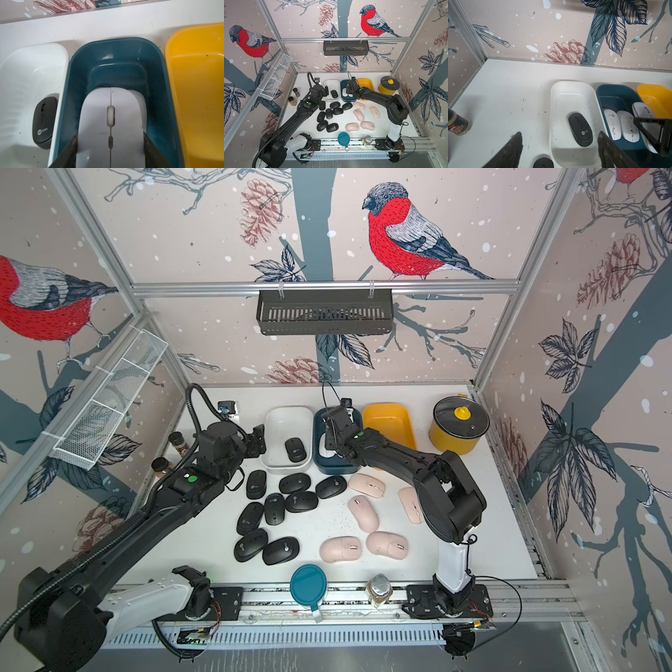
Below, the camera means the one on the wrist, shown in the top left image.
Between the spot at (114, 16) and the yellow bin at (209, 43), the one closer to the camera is the yellow bin at (209, 43).
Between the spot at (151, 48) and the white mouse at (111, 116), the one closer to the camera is the white mouse at (111, 116).
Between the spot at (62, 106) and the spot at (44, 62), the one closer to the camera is the spot at (62, 106).
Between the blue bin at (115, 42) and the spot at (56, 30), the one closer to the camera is the blue bin at (115, 42).
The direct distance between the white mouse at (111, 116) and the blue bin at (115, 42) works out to 0.138 m.
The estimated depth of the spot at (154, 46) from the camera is 0.158 m.
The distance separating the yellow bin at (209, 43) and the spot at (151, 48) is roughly 0.123 m.
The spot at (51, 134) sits 0.176 m from the camera.
